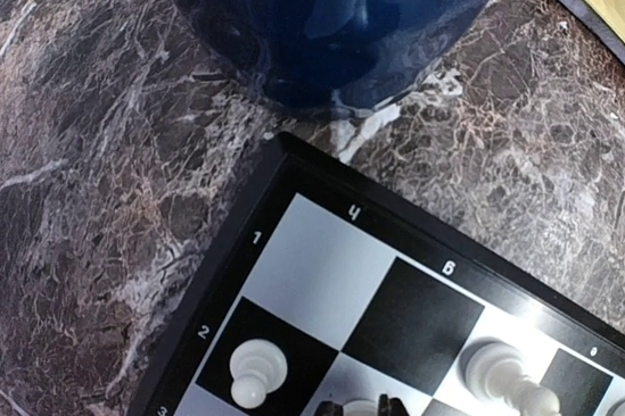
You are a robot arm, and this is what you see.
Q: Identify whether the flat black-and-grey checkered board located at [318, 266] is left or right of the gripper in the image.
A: Left.
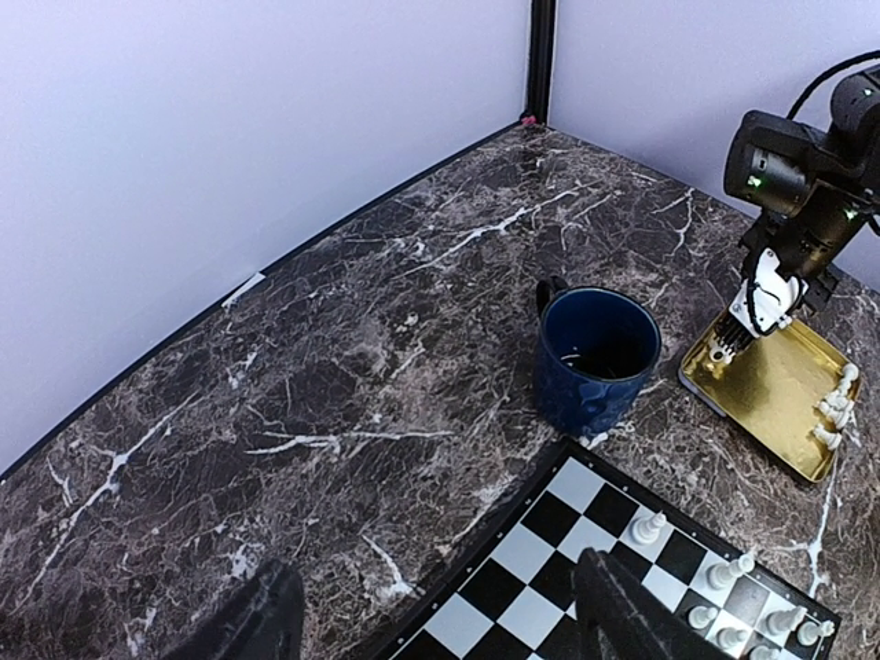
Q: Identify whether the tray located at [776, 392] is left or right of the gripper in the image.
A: Right.
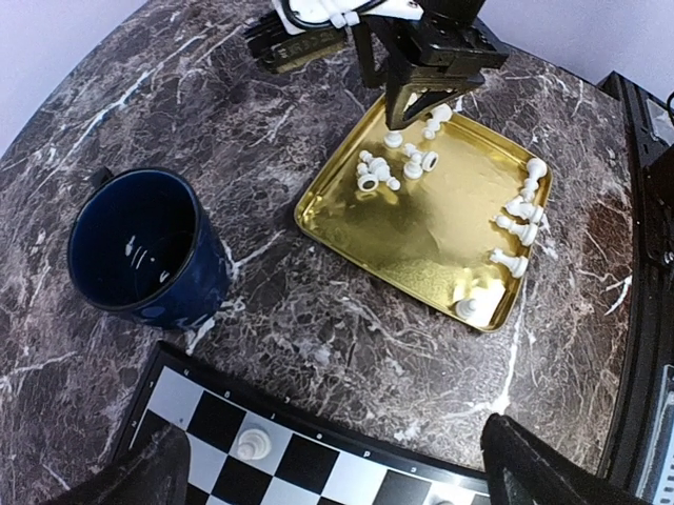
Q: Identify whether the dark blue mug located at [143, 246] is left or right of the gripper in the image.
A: Left.
